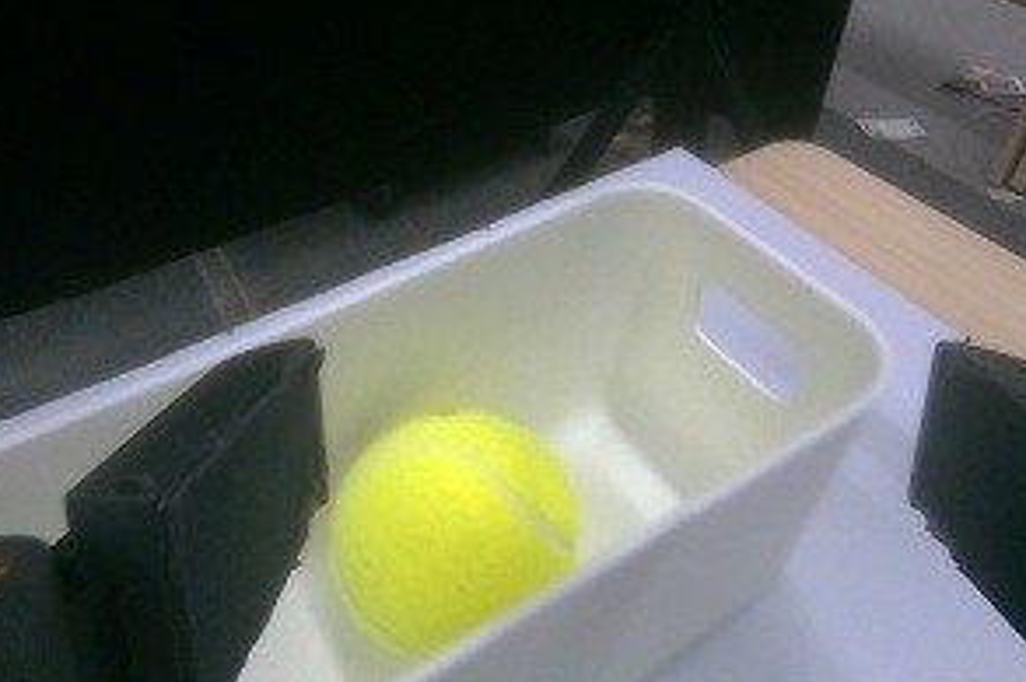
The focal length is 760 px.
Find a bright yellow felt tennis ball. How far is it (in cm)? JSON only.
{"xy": [453, 505], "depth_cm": 19.2}
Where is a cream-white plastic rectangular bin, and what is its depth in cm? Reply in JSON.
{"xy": [618, 320], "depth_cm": 25.5}
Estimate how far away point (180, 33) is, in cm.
98.5
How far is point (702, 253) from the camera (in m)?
0.22
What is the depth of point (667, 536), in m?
0.15
